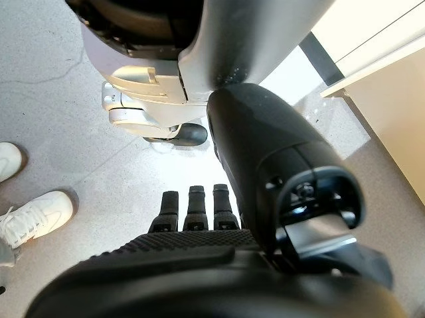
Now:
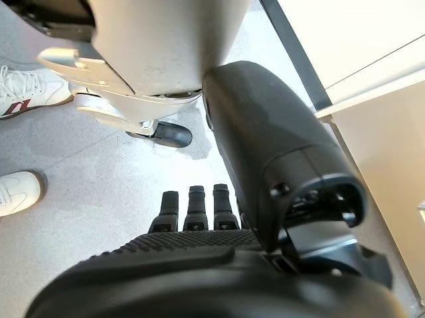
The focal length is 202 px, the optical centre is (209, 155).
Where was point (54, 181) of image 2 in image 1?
[84, 195]
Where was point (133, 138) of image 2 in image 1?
[151, 142]
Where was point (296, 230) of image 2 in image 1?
on the gripper
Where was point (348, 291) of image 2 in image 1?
on the gripper
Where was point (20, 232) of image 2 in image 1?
[61, 248]
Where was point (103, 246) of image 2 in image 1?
hidden
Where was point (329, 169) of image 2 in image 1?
on the gripper
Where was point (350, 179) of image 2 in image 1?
on the gripper
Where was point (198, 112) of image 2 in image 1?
hidden
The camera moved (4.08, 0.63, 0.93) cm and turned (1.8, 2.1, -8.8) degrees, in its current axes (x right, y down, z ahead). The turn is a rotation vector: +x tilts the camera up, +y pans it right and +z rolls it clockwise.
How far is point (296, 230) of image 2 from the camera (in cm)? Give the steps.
In image 1: it moves with the camera, so can't triangulate
Depth by eye ≈ 5.3 cm
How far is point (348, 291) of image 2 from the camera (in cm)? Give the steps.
In image 1: it moves with the camera, so can't triangulate
Depth by eye ≈ 4.3 cm
